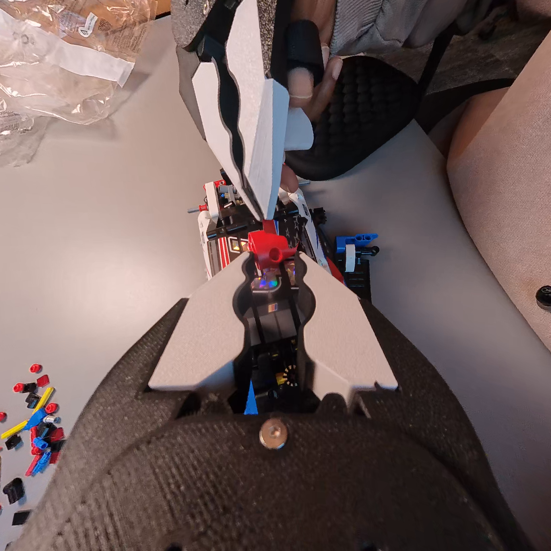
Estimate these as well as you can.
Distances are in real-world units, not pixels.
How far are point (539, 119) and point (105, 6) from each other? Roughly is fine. Approx. 0.55 meters.
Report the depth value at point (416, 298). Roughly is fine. Approx. 0.21 meters.
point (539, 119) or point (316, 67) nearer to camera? Point (316, 67).
